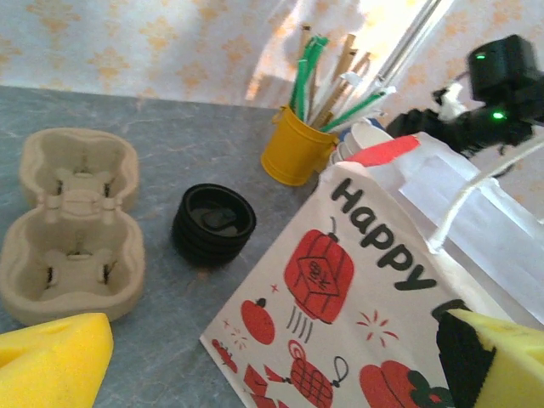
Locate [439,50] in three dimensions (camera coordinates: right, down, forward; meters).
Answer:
(0.382, -0.344, 0.739)

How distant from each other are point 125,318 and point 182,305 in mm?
58

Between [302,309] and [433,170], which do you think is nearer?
[302,309]

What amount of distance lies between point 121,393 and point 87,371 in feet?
0.814

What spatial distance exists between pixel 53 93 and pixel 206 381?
45.2 centimetres

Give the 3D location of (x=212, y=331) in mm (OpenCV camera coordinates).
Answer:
(-53, 121, 319)

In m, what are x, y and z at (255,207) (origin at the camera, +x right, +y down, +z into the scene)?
(-0.019, 0.005, 0.502)

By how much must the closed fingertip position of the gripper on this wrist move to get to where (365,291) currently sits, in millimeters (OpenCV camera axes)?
(52, 12, 88)

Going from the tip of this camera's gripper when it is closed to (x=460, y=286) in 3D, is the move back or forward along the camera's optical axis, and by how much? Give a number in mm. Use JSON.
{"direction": "forward", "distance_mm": 52}

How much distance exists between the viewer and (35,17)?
0.442 meters

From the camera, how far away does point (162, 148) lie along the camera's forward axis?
1.659ft

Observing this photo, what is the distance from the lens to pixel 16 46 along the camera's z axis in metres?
0.456

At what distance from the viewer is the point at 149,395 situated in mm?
293

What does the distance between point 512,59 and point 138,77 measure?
54.6cm

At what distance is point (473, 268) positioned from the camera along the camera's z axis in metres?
0.252

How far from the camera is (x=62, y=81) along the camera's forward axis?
0.510 m

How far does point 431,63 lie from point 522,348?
0.836 meters

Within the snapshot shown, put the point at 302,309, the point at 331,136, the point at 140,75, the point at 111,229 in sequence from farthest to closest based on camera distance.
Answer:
the point at 140,75, the point at 331,136, the point at 111,229, the point at 302,309

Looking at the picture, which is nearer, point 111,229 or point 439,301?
point 439,301

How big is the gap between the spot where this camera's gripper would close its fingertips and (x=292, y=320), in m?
0.144

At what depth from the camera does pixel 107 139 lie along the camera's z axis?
1.233 ft

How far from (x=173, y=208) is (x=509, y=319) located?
0.379m

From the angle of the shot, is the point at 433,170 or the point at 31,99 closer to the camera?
the point at 433,170

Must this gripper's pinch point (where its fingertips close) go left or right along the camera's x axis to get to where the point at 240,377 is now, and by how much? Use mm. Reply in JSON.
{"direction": "left", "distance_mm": 27}

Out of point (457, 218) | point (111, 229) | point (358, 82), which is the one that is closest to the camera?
point (457, 218)

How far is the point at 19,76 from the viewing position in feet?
1.567

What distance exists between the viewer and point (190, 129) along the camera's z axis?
0.563 metres
